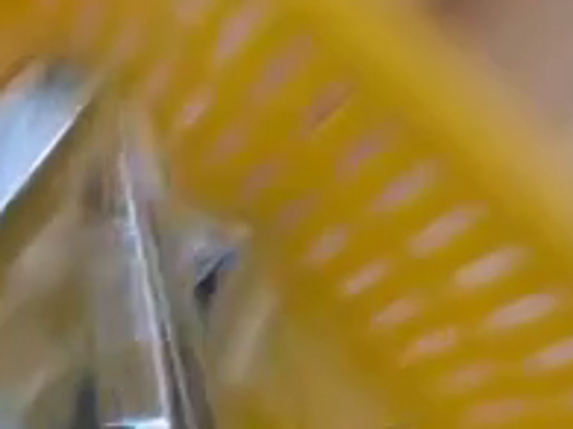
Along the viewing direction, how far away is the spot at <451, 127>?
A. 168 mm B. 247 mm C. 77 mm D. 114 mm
D

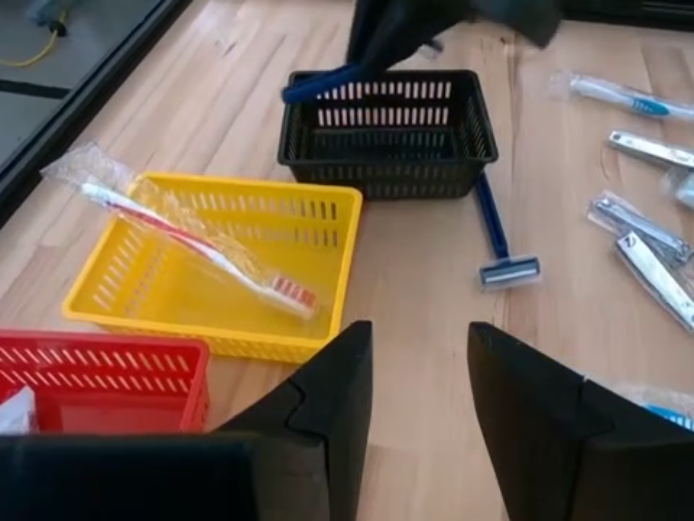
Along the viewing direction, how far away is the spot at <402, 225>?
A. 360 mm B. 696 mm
A

